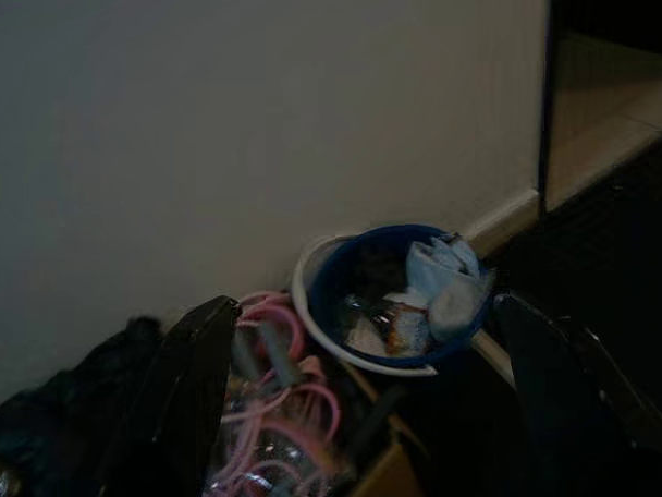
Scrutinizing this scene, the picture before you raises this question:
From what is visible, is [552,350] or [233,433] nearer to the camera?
[552,350]

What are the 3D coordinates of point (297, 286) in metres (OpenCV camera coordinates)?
(-0.056, 0.063, 0.753)

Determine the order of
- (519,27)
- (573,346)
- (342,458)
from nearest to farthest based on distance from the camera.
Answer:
(573,346) < (342,458) < (519,27)

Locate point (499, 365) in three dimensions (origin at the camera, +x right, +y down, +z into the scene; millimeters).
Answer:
(348, 243, 913)

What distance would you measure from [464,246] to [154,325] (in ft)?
1.812

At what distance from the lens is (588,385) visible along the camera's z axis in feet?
0.236

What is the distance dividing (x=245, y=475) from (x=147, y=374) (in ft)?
1.904

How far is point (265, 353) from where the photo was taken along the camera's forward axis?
0.673 meters

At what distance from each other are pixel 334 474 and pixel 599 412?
1.866 ft

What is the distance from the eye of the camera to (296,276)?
30.29 inches

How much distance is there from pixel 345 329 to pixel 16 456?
0.518 m

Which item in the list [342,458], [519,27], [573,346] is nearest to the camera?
[573,346]

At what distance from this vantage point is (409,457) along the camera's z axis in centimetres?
64.3

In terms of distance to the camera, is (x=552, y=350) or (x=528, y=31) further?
(x=528, y=31)

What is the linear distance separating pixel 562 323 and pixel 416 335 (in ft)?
2.284

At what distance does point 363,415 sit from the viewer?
24.63 inches

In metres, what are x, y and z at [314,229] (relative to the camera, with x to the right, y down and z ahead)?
(-0.032, -0.036, 0.832)

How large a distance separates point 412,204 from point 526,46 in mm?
367

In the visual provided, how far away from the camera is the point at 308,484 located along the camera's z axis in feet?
1.860

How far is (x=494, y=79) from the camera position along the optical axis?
843mm

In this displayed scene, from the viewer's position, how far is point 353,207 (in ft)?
2.784

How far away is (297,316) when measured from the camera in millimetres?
719

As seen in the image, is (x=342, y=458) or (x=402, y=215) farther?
(x=402, y=215)
